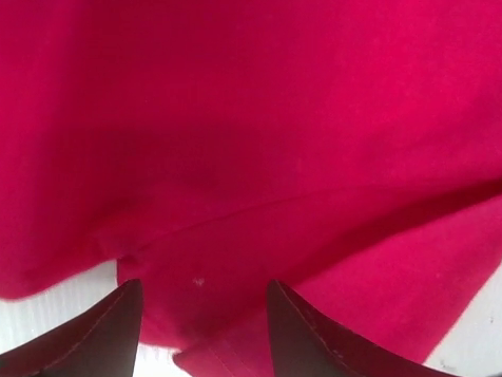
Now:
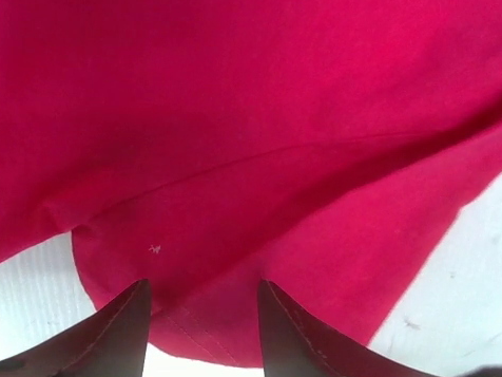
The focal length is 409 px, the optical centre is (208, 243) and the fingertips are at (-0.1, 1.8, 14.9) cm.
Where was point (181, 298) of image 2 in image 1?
[223, 331]
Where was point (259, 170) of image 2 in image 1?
[306, 209]
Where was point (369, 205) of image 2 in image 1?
[412, 248]
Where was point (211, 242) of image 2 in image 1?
[254, 277]
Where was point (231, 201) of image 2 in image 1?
[276, 238]
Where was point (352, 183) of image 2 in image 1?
[397, 226]
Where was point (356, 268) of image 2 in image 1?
[397, 311]
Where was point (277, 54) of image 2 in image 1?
[329, 98]
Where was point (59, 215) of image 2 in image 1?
[106, 245]
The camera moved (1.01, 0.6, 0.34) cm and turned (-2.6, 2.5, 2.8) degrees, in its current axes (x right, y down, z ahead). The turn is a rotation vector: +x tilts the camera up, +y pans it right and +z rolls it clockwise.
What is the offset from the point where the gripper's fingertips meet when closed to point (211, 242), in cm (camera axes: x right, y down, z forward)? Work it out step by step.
Match in image 1: (254, 277)
Lens distortion: small
Corrected for the turn = (254, 277) rotated by (2.6, -2.5, -2.8) degrees = (237, 256)
Shift in x = 237 − 211 = 26 px
Pixels from centre = 237 − 208 = 29 px
Depth = (focal length × move right − pixels from centre × move ahead) / shift = (409 × 1.01 − 29 × 0.34) / 26 = (413.09 − 9.86) / 26 = 403.23 / 26 = 15.5 cm
Right of the camera = (x − centre x) × depth / focal length = (211 − 208) × 15.5 / 409 = 0.1 cm
Down from the camera = (y − centre y) × depth / focal length = (242 − 243) × 15.5 / 409 = 0.0 cm
Offset = (right, down, depth) − fingertips = (0.1, 0.0, 15.5) − (-0.1, 1.8, 14.9) = (0.2, -1.8, 0.6) cm
Between the fingers? no
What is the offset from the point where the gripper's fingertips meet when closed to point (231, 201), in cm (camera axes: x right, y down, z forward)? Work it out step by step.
Match in image 1: (276, 238)
Lens distortion: small
Corrected for the turn = (276, 238) rotated by (2.6, -2.5, -2.8) degrees = (257, 217)
Shift in x = 257 − 231 = 26 px
Pixels from centre = 257 − 208 = 49 px
Depth = (focal length × move right − pixels from centre × move ahead) / shift = (409 × 1.01 − 49 × 0.34) / 26 = (413.09 − 16.66) / 26 = 396.43 / 26 = 15.2 cm
Right of the camera = (x − centre x) × depth / focal length = (231 − 208) × 15.2 / 409 = 0.9 cm
Down from the camera = (y − centre y) × depth / focal length = (201 − 243) × 15.2 / 409 = -1.6 cm
Offset = (right, down, depth) − fingertips = (0.9, -1.6, 15.2) − (-0.1, 1.8, 14.9) = (1.0, -3.4, 0.3) cm
Between the fingers? no
